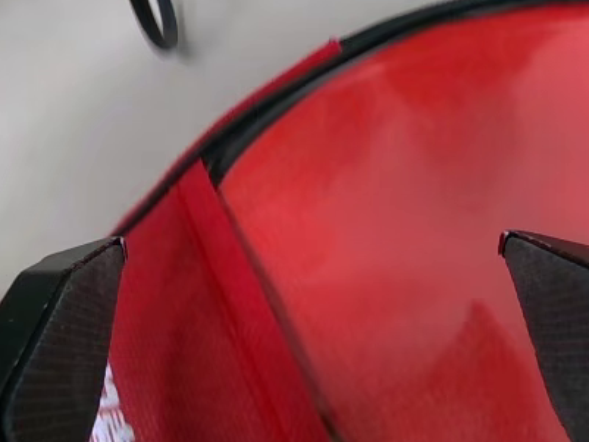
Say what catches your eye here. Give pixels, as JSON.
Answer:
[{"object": "red paddle", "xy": [479, 221]}]

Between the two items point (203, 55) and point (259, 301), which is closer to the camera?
point (259, 301)

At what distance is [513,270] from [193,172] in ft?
0.268

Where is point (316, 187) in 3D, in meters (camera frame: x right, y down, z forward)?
(0.005, -0.008, 0.142)

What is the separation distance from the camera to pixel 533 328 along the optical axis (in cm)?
9.8

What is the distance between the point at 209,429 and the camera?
0.386ft

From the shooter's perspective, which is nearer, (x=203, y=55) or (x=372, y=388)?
(x=372, y=388)

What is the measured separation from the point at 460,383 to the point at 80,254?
0.252 ft

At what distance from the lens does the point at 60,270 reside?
7.7cm

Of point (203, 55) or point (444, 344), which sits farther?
point (203, 55)

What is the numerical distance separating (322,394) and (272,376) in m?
0.011

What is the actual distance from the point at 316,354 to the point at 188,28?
133mm

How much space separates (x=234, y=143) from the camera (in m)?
0.154

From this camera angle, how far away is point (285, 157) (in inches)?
5.79

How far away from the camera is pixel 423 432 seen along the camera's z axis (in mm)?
115

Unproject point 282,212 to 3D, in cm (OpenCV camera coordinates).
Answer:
(-0.3, -0.2, 14.0)

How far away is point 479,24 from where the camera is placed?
0.156 meters

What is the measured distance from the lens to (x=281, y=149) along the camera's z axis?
14.8 cm
